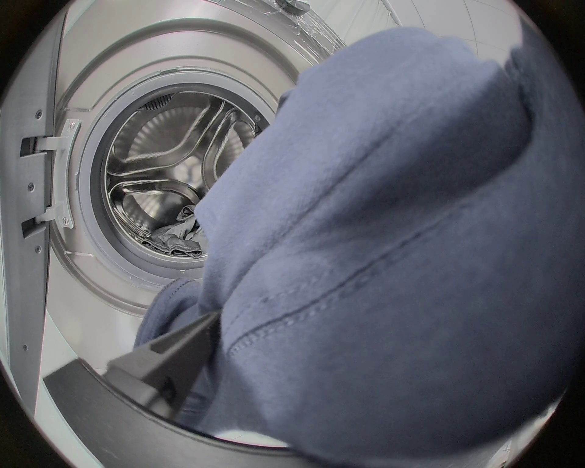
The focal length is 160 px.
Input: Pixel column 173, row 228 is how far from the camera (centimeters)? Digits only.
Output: 33.3
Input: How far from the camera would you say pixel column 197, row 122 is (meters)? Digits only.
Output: 0.336
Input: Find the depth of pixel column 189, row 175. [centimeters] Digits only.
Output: 38.5
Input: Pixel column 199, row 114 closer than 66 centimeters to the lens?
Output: yes
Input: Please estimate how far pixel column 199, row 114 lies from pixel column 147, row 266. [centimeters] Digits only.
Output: 40.8
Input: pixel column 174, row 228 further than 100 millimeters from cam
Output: yes
